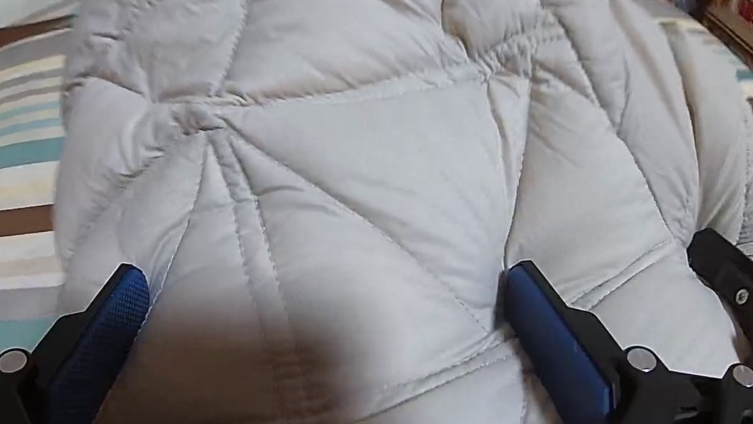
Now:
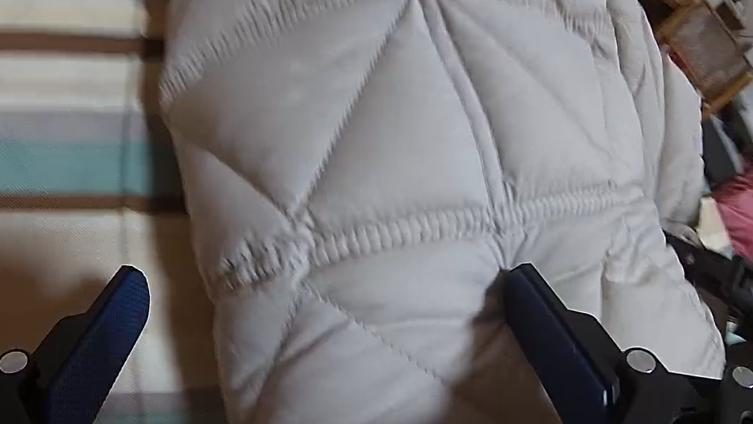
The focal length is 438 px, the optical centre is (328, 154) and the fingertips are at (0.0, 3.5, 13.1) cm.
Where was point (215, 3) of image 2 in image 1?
[67, 187]
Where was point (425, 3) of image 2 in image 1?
[222, 154]
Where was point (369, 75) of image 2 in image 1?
[170, 272]
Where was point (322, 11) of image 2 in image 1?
[146, 181]
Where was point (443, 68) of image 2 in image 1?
[237, 244]
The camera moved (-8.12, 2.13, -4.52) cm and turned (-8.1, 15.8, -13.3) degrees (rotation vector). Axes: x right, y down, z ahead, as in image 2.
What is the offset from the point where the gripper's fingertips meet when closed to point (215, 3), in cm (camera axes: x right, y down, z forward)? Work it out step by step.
Same point in image 1: (67, 187)
Lens distortion: too large to triangulate
Depth by eye ≈ 15.0 cm
Right of the camera ≈ -4.2 cm
Down from the camera ≈ -5.5 cm
From the fingertips = (right, down, depth) − fingertips = (-4.2, -5.5, 15.0) − (0.0, 3.5, 13.1) = (-4.2, -9.0, 1.9) cm
If I closed now, would that point be between the fingertips? no
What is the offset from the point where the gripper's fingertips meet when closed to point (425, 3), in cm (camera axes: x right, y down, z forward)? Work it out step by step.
Same point in image 1: (222, 154)
Lens distortion: small
With the camera's turn undone = (222, 154) rotated by (8.1, -15.8, 13.3) degrees = (90, 45)
Shift in x = 90 − 425 = -335 px
Pixels from centre = 90 − 328 = -238 px
Depth = (focal length × move right − pixels from centre × move ahead) / shift = (438 × (-8.12) − (-238) × (-4.52)) / (-335) = (-3556.56 − 1075.76) / (-335) = -4632.32 / (-335) = 13.8 cm
Right of the camera ≈ 3.3 cm
Down from the camera ≈ -5.1 cm
From the fingertips = (right, down, depth) − fingertips = (3.3, -5.1, 13.8) − (0.0, 3.5, 13.1) = (3.3, -8.6, 0.7) cm
If I closed now, would that point be between the fingertips? no
